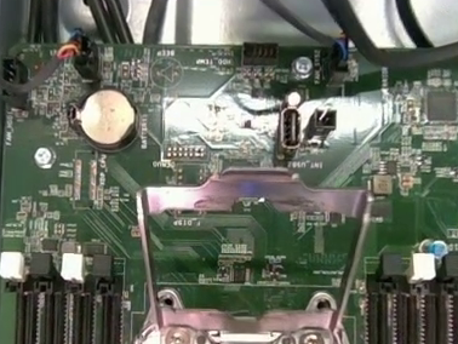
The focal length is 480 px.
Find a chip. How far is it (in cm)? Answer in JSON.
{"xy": [441, 101], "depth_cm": 17.7}
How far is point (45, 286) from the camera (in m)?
0.163
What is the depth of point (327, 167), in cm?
17.6
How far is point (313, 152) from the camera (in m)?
0.176
